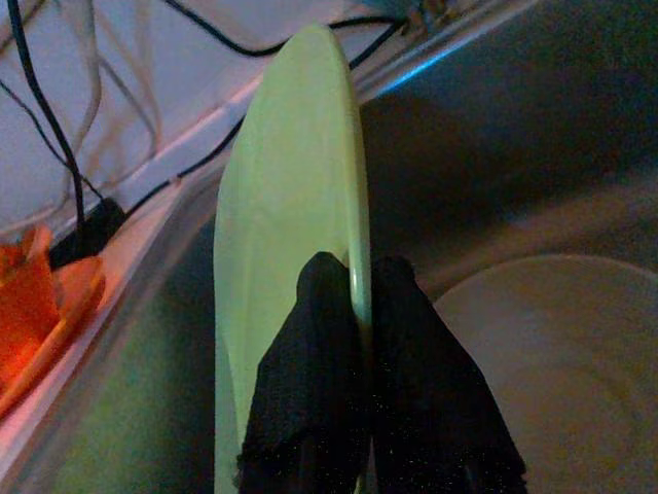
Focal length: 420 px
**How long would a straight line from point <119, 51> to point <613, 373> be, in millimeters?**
478

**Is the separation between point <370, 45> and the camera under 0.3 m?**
no

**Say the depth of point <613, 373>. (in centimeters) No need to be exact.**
26

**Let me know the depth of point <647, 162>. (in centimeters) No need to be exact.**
30

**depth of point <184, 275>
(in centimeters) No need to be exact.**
32

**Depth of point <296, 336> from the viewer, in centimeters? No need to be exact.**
7

